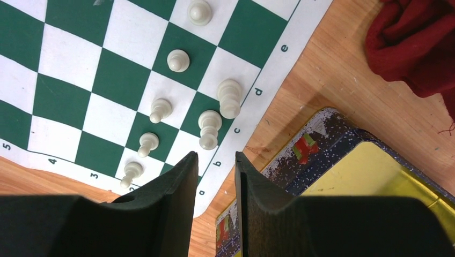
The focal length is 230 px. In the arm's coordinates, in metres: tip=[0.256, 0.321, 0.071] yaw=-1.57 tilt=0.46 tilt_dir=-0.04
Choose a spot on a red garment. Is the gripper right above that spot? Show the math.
Red garment: at (410, 41)
Going straight down, the gripper lands at: (216, 137)
Offset right in the image ≈ 0.114 m
Offset up in the image ≈ 0.070 m
Image right, in the arm's axes = (cos(yaw), sin(yaw)) = (cos(-1.57), sin(-1.57)) = (0.001, -1.000)
Image up, in the arm's axes = (-sin(yaw), cos(yaw)) = (1.000, 0.001)
Move = offset right × image right + offset up × image up = 0.114 × (0.001, -1.000) + 0.070 × (1.000, 0.001) = (0.070, -0.114) m
New position = tip + move = (0.256, 0.321) + (0.070, -0.114) = (0.326, 0.207) m
Length of the move = √(0.070² + (-0.114)²) = 0.134 m
Lined up (within 0.02 m)? 0.134 ≥ 0.02, so no
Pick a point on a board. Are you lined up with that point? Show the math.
Board: at (86, 73)
Going straight down, the gripper lands at: (216, 137)
Offset right in the image ≈ -0.098 m
Offset up in the image ≈ 0.046 m
Image right, in the arm's axes = (cos(yaw), sin(yaw)) = (cos(-1.57), sin(-1.57)) = (0.001, -1.000)
Image up, in the arm's axes = (-sin(yaw), cos(yaw)) = (1.000, 0.001)
Move = offset right × image right + offset up × image up = -0.098 × (0.001, -1.000) + 0.046 × (1.000, 0.001) = (0.046, 0.098) m
New position = tip + move = (0.256, 0.321) + (0.046, 0.098) = (0.302, 0.419) m
Length of the move = √(0.046² + 0.098²) = 0.108 m
Lined up (within 0.02 m)? 0.108 ≥ 0.02, so no
